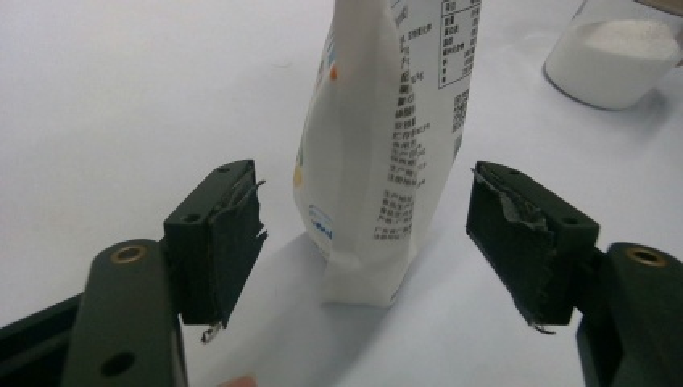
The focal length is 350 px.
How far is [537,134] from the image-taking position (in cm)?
24.3

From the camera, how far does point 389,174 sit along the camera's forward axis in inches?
3.62

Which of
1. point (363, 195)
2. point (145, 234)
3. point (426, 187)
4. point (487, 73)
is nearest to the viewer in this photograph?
point (363, 195)

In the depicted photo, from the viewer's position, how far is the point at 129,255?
72 millimetres

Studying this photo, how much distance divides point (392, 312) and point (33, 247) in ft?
0.502

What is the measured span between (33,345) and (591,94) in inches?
13.41

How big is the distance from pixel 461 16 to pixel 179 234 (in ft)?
0.318

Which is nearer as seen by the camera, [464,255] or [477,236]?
[477,236]

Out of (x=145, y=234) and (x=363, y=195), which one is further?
(x=145, y=234)

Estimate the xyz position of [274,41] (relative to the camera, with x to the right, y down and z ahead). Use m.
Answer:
(-0.052, -0.120, 0.276)

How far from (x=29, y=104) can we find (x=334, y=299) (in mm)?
206

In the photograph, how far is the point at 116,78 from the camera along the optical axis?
0.729 feet

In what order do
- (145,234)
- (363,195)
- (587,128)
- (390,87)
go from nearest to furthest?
(390,87) < (363,195) < (145,234) < (587,128)

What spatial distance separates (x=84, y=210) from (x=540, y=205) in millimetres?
182

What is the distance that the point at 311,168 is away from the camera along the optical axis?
0.105 meters

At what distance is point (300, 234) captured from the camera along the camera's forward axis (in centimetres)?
16.7

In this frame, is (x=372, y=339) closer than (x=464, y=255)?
Yes

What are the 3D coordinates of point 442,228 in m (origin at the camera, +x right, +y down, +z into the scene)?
(0.053, 0.018, 0.181)

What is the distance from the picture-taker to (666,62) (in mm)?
242

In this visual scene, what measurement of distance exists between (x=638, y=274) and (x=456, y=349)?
9.3cm

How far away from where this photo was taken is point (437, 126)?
120 mm

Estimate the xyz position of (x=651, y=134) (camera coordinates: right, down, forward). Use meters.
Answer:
(0.237, -0.044, 0.263)

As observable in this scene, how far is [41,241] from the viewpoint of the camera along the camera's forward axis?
0.482 ft
